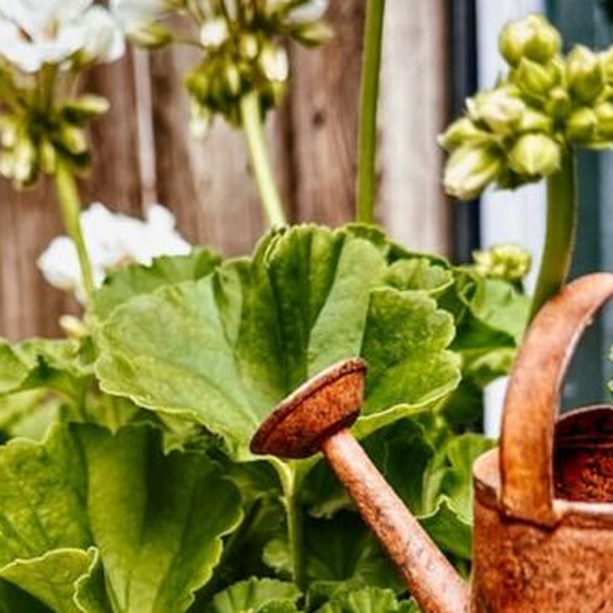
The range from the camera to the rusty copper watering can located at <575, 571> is 36.6 centimeters.
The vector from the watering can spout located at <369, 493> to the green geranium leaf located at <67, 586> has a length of 7.1 centimeters.
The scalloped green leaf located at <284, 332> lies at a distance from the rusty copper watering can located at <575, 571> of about 13.0 centimeters.
